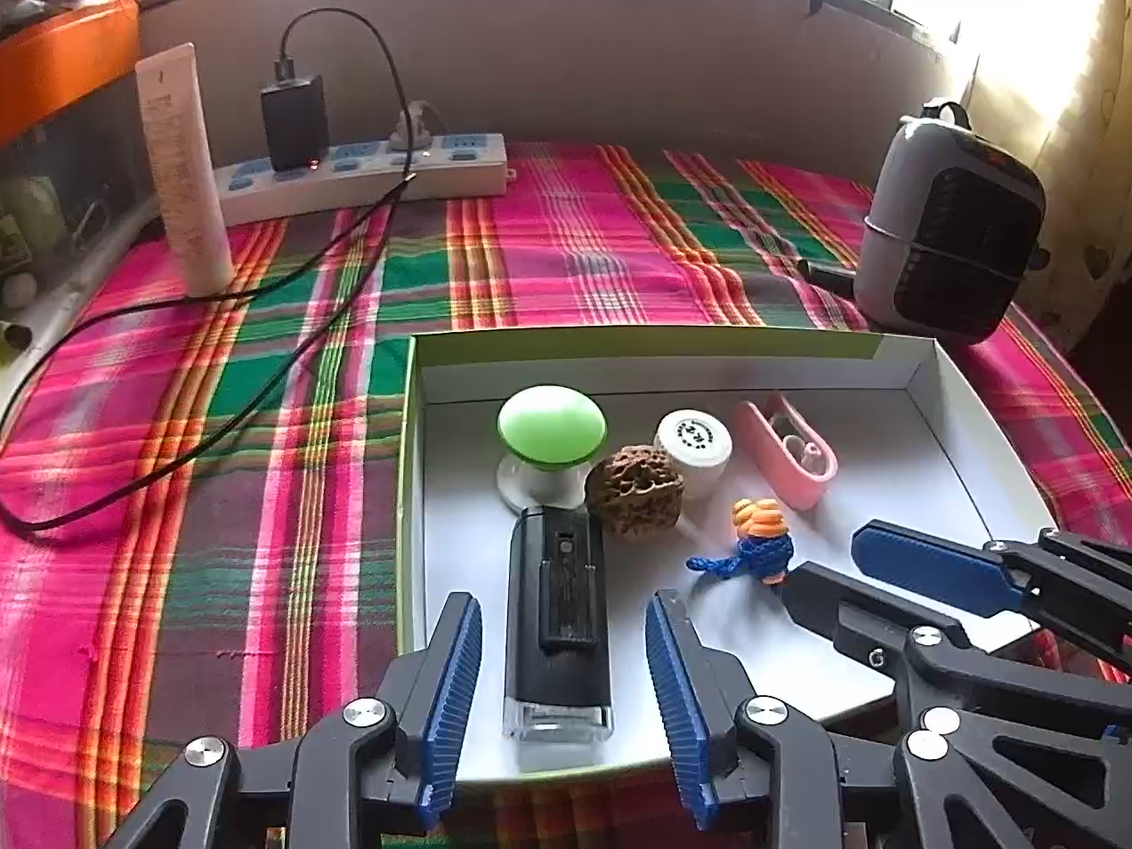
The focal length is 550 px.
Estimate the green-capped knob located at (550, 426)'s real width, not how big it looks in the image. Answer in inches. 1.3 inches.
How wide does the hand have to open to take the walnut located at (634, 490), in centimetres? 2.9 centimetres.
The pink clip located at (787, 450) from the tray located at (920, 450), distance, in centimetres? 9.2 centimetres.
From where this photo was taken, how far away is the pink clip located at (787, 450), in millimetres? 186 millimetres.
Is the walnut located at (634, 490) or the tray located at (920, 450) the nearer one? The walnut.
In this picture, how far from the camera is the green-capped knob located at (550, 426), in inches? 6.5 inches.
